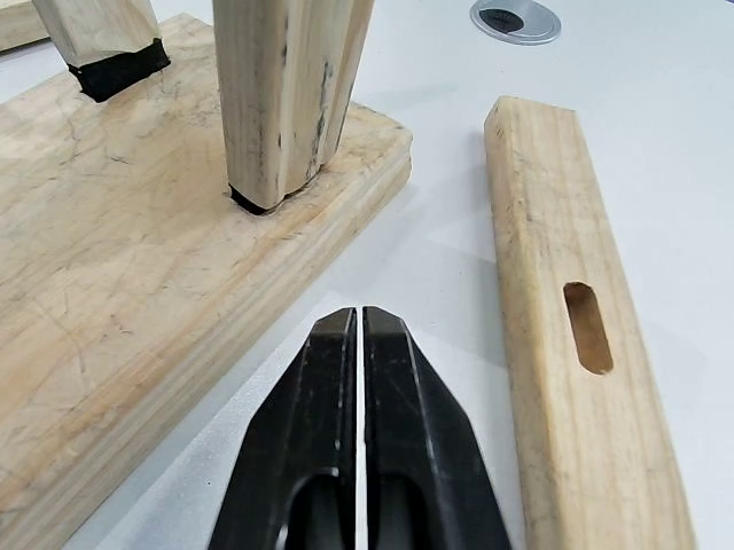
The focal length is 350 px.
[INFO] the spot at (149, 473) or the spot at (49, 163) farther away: the spot at (49, 163)
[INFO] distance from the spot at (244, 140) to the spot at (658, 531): 15.4 centimetres
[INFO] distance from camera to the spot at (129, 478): 10.7 centimetres
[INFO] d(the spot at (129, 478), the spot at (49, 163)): 11.9 centimetres
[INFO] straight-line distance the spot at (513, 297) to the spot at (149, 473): 13.5 centimetres
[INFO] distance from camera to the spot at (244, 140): 10.5 centimetres
